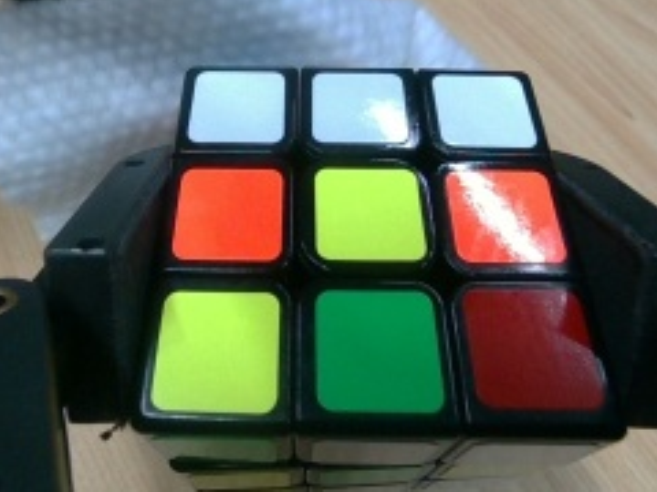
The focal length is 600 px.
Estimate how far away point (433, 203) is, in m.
0.074
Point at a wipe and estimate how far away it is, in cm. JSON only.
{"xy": [72, 64], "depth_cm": 10.8}
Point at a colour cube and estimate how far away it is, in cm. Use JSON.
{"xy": [376, 348], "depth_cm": 6.3}
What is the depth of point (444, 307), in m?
0.067
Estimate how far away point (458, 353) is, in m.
0.063
